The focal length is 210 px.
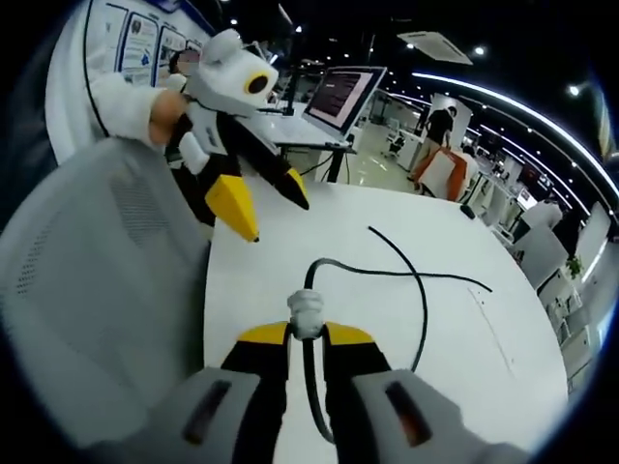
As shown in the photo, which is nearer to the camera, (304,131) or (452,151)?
(304,131)

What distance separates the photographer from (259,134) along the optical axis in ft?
0.649

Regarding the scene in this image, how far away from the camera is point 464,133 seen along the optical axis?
396.8cm

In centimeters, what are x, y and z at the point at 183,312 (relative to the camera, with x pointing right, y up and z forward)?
(-17.9, -11.4, 23.3)

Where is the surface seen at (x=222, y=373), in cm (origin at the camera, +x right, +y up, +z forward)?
(-3.0, -4.9, 5.4)

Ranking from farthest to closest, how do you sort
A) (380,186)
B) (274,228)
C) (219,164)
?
(380,186)
(274,228)
(219,164)

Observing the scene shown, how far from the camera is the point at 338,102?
0.517 metres

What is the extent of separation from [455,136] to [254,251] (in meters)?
6.196

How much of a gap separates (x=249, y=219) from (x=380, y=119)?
5.924m

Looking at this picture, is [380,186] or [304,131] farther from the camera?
[380,186]

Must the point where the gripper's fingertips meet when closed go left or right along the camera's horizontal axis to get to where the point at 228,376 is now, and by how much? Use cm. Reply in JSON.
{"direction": "left", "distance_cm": 3.1}

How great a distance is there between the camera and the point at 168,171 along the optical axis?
0.251m

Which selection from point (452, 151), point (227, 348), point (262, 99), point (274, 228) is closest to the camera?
point (262, 99)

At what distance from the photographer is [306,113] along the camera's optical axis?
2.250ft

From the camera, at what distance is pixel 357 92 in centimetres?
45.1

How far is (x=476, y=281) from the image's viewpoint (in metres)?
0.414

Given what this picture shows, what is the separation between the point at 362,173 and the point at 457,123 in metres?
4.080

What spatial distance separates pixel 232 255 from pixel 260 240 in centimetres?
6.6

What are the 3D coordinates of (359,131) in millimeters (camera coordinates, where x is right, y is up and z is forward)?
(510, 1027, 1856)

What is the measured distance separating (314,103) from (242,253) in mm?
605

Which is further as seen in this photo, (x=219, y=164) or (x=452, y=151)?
(x=452, y=151)

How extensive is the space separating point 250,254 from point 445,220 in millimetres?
693

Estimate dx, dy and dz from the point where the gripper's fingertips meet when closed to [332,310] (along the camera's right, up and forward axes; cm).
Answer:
(3.1, -5.8, 17.0)

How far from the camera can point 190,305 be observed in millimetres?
251

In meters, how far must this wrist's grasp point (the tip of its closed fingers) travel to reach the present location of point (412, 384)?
0.085

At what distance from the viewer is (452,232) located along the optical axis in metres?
0.593

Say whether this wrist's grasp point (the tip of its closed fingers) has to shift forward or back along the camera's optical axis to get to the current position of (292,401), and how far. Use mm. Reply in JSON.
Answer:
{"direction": "forward", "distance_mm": 55}
